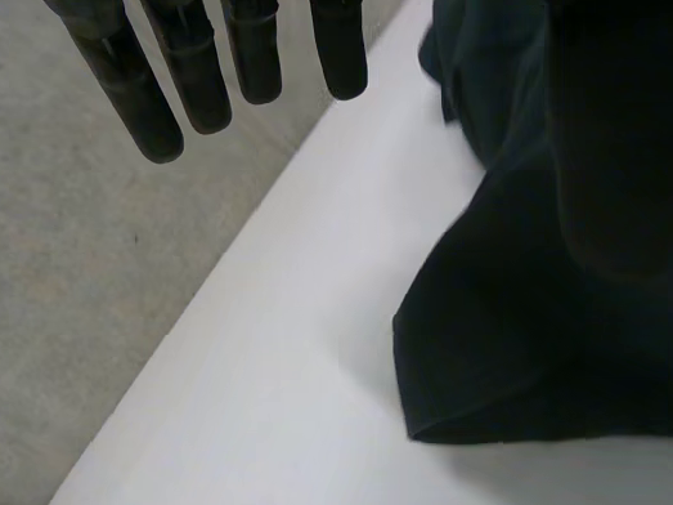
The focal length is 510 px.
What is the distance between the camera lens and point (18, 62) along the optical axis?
52.7cm

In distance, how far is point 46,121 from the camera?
1.799ft

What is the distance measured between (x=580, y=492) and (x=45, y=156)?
0.586 m

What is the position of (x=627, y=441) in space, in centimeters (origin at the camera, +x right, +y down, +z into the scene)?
(10.4, 6.7, 18.0)

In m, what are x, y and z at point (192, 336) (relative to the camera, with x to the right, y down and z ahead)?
(-0.161, 0.094, 0.567)

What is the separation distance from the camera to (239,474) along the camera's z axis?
33.9 centimetres

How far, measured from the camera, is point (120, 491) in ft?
1.541

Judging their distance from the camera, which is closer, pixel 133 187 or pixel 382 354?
pixel 382 354

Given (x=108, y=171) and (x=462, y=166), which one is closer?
(x=462, y=166)

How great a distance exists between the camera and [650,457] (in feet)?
0.566

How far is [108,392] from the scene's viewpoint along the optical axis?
0.628 meters

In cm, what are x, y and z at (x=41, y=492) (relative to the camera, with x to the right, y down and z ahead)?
(-35.5, 28.9, 61.5)

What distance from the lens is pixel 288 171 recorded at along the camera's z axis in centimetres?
65.5

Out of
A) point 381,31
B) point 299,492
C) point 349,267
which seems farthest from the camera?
point 381,31

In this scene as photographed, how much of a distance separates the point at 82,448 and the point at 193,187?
349 mm

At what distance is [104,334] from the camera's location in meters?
0.615

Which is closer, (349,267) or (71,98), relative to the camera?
(349,267)

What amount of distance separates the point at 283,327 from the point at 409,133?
0.202 metres

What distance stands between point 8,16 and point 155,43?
0.475 feet

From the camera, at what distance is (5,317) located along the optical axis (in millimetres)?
566

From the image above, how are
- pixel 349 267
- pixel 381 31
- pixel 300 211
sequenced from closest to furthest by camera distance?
1. pixel 349 267
2. pixel 300 211
3. pixel 381 31

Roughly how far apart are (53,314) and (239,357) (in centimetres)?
28.5

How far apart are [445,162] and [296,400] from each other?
7.86 inches
